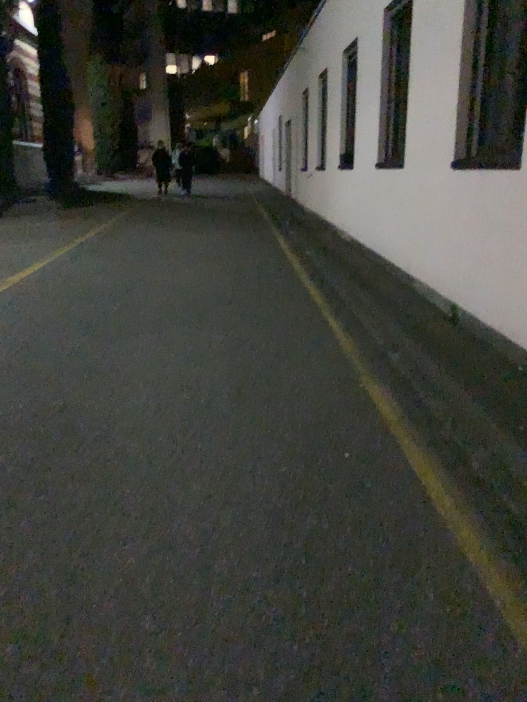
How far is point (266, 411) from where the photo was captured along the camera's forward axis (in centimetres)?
329

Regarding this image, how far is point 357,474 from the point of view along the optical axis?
265cm

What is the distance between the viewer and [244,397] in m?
3.46

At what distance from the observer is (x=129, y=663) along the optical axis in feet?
5.39

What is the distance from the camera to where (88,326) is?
4699 millimetres

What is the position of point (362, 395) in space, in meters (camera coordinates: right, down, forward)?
(0.61, 0.32, 3.55)

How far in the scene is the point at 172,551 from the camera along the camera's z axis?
2111 millimetres

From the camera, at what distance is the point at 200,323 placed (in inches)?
191

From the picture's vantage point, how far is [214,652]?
1686 mm

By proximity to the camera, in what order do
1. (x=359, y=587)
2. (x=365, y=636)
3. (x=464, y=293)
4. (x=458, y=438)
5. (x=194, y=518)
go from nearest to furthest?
1. (x=365, y=636)
2. (x=359, y=587)
3. (x=194, y=518)
4. (x=458, y=438)
5. (x=464, y=293)

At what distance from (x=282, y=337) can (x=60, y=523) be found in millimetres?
2590

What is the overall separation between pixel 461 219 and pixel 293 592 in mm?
3412

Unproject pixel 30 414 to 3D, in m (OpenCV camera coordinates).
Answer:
(-1.28, 0.39, 3.21)

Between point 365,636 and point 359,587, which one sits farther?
point 359,587

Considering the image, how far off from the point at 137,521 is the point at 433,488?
4.18 feet

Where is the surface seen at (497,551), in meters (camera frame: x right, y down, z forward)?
(0.87, 0.77, 2.15)

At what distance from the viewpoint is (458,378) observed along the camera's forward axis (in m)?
3.68

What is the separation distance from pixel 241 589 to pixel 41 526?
0.85m

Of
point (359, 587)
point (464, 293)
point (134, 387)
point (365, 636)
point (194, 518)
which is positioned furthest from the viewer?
point (464, 293)

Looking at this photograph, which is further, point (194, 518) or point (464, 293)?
point (464, 293)

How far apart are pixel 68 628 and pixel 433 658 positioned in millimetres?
1086

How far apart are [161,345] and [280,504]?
2173mm
